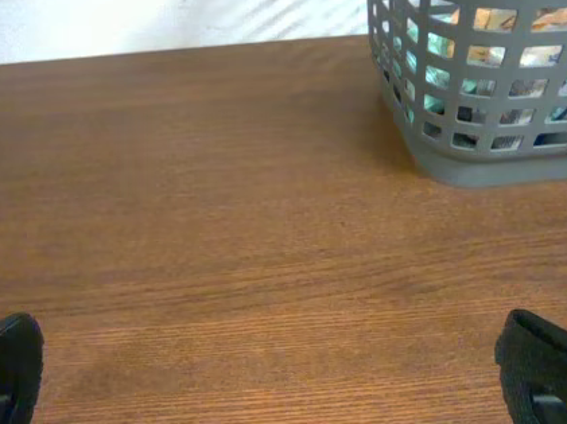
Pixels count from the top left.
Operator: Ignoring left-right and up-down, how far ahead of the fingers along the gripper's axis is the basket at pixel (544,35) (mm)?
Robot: Around 189 mm
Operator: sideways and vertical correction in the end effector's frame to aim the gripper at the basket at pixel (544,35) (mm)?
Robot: Right: 147 mm / up: 39 mm
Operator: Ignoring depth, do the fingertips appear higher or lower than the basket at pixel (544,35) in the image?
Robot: Lower
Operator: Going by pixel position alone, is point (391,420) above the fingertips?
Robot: No
